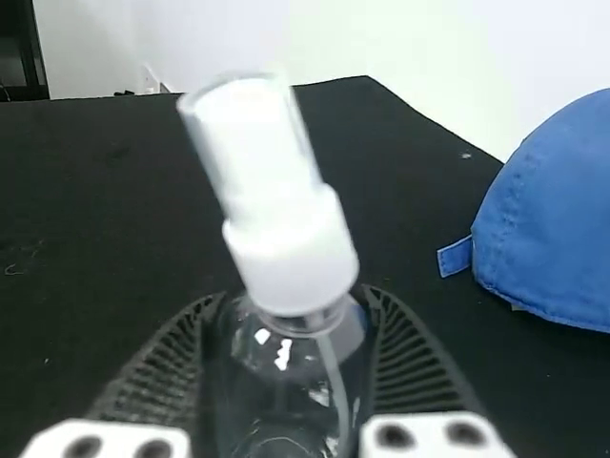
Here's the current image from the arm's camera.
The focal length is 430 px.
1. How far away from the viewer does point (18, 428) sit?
Approx. 15.3 centimetres.
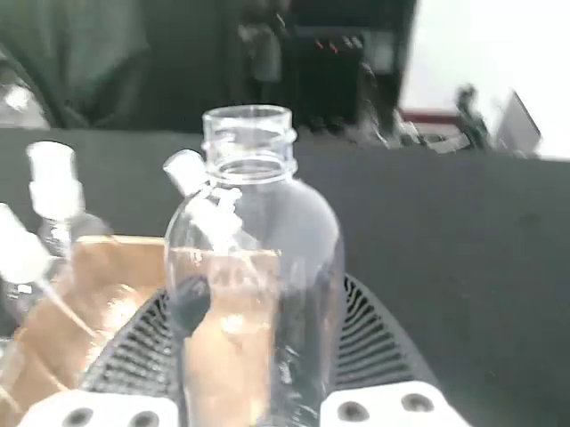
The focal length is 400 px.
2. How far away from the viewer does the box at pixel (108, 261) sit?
Approx. 29.3 centimetres.
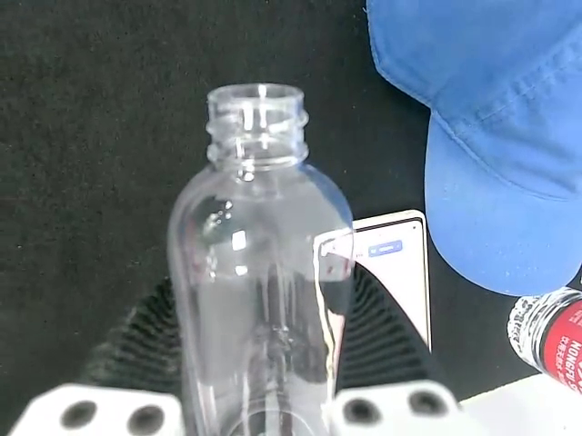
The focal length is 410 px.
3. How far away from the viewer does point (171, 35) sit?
Approx. 20.4 centimetres.
